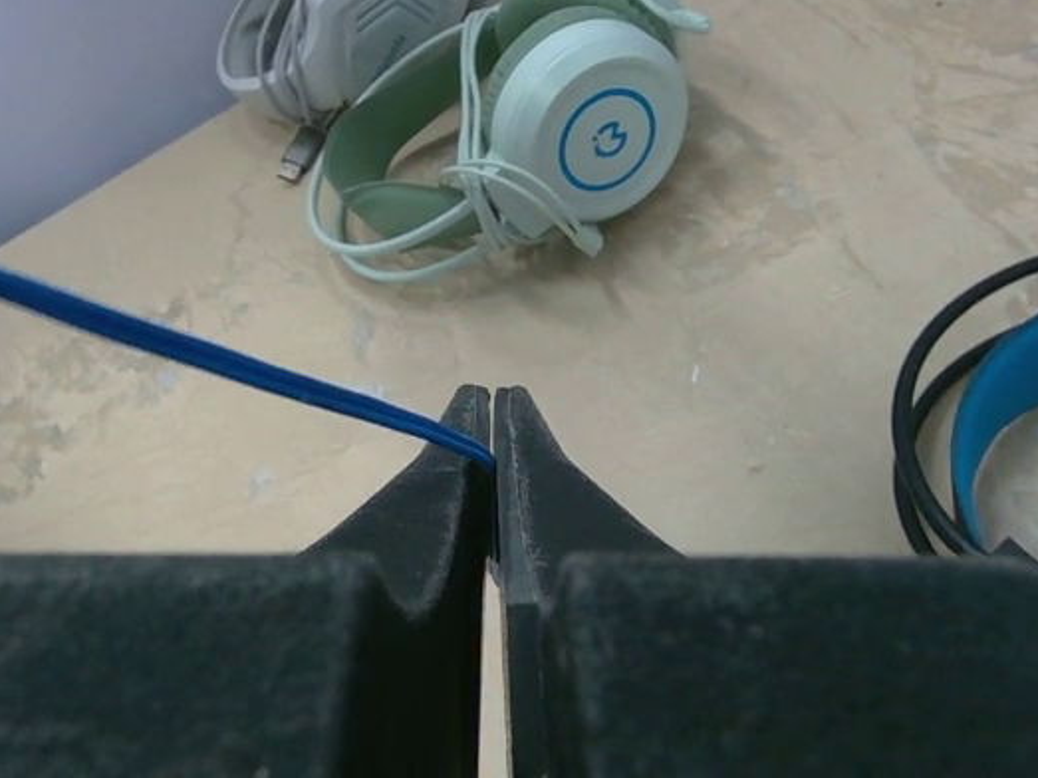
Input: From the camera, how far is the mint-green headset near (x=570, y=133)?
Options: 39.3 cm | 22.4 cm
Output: 39.3 cm
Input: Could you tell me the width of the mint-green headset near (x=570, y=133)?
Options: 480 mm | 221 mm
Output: 221 mm
